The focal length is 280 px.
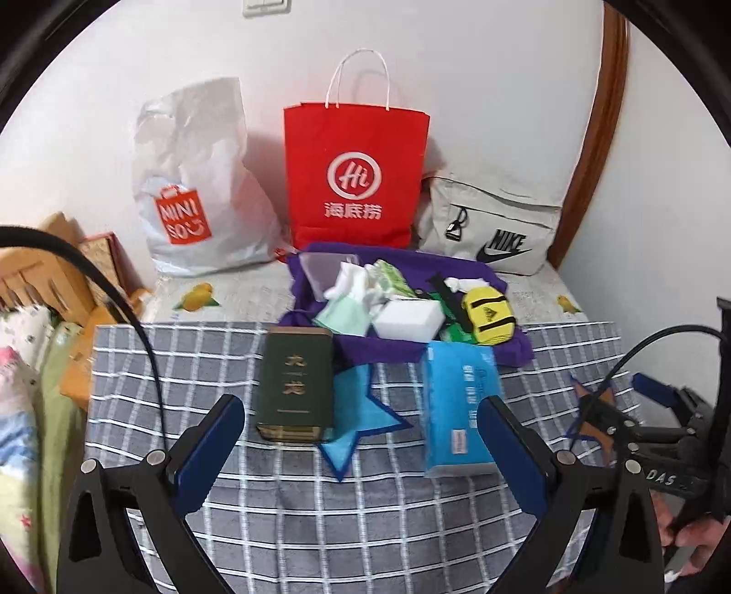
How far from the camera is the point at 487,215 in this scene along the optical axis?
1.510 ft

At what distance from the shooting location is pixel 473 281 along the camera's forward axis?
468 mm

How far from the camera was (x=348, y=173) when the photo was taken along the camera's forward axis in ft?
1.35

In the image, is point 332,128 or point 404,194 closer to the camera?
point 332,128

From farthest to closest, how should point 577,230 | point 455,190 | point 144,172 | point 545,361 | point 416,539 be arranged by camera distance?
point 577,230 → point 455,190 → point 545,361 → point 144,172 → point 416,539

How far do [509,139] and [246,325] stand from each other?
668mm

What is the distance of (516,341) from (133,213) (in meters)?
0.87

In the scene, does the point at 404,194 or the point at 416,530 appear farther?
the point at 404,194

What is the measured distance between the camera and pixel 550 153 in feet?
1.64

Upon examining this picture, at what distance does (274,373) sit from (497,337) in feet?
0.99

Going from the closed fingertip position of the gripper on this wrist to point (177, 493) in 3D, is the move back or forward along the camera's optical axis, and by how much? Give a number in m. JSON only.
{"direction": "back", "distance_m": 0.077}

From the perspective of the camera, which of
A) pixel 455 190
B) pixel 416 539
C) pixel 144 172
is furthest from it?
pixel 455 190

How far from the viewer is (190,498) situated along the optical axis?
5.9 centimetres

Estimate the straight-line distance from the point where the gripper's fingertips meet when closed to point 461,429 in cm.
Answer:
17.9

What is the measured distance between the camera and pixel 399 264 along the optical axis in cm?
49.2

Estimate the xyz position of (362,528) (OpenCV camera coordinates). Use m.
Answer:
(0.002, 0.215, 0.227)

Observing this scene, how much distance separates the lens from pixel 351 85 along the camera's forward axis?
39.7 centimetres

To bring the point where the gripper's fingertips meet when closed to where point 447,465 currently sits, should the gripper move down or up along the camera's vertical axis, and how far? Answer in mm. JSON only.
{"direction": "down", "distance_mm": 106}

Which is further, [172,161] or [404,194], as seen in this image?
[404,194]

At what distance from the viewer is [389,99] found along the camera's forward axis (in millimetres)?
423

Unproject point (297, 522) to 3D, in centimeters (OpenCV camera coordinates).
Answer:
(-6.3, 20.6, 22.3)

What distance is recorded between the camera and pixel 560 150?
48.7cm

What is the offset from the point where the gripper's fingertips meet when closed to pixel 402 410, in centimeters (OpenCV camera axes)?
(5.2, 7.8, 19.6)

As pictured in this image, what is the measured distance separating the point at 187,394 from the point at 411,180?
46.5 centimetres

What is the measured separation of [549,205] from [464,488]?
55.5 centimetres

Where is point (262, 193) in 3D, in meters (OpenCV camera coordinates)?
(-0.168, -0.213, 0.430)

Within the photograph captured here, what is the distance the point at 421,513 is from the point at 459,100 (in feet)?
2.27
